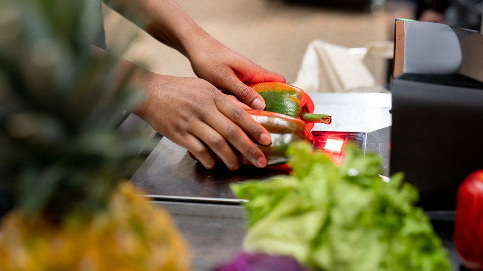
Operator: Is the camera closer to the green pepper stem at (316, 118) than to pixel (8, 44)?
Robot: No.
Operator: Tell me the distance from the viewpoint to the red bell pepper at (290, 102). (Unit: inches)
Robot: Roughly 33.4 inches.
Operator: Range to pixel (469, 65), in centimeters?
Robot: Roughly 70.8 centimeters.
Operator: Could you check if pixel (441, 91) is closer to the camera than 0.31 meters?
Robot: No.
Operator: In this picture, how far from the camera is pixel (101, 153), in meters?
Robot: Roughly 0.529 meters.
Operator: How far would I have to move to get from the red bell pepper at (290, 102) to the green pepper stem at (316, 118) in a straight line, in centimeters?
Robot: Roughly 3.8 centimeters.
